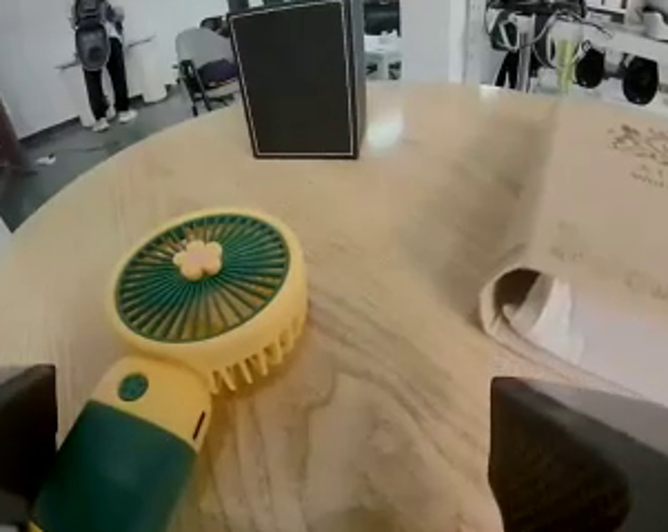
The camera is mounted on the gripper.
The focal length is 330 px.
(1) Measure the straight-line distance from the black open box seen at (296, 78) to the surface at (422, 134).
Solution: approximately 13.0 cm
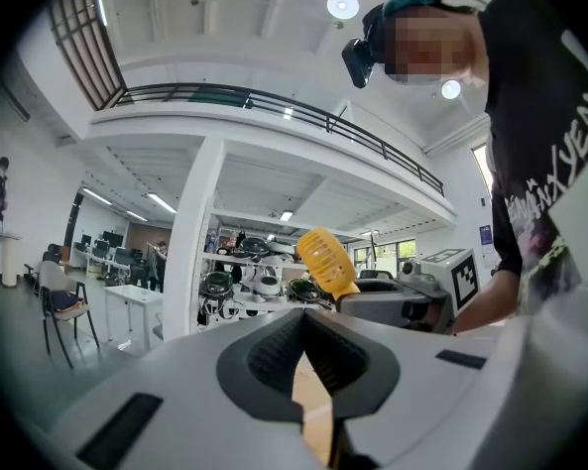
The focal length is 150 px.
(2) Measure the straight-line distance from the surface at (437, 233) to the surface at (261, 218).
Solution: approximately 470.2 cm
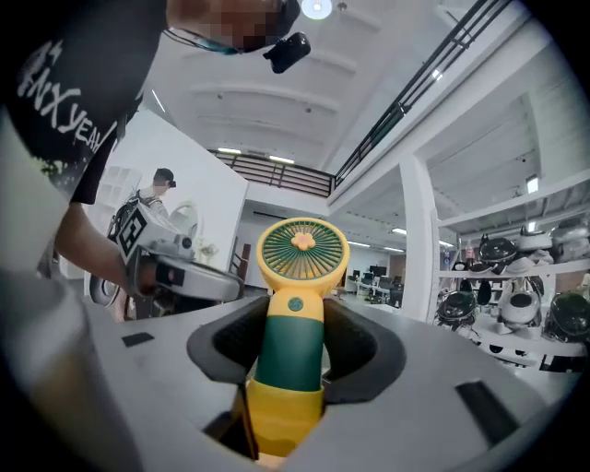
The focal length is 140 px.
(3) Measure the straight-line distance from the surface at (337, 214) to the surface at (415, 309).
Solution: approximately 274.0 cm
